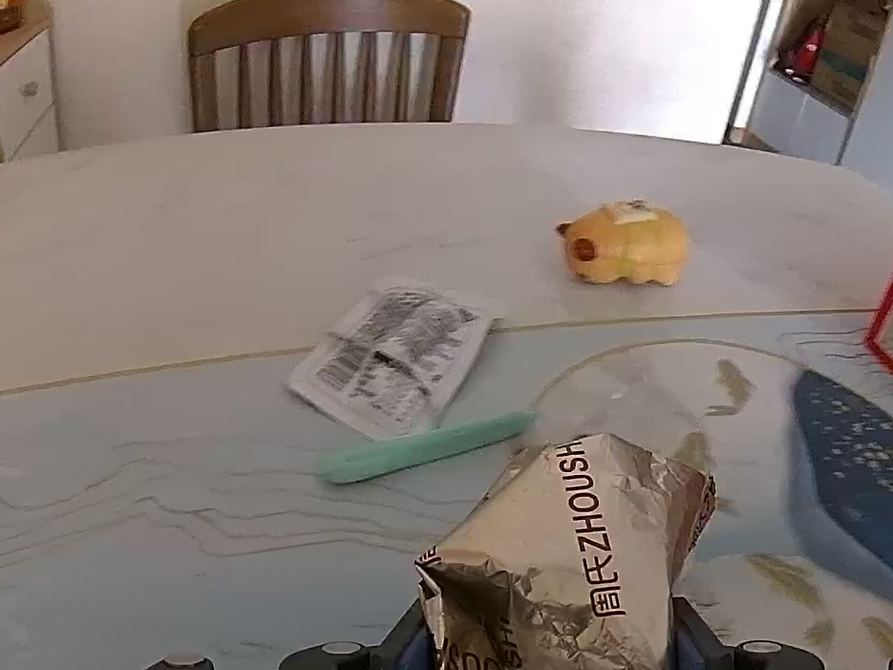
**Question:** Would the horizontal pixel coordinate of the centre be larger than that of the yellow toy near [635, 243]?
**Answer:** No

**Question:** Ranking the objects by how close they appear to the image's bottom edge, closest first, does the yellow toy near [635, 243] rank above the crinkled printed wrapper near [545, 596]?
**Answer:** No

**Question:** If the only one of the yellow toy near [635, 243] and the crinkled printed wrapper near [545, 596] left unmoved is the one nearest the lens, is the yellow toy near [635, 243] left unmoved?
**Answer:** No

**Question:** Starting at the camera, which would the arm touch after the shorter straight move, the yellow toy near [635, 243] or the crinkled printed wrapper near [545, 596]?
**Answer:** The crinkled printed wrapper

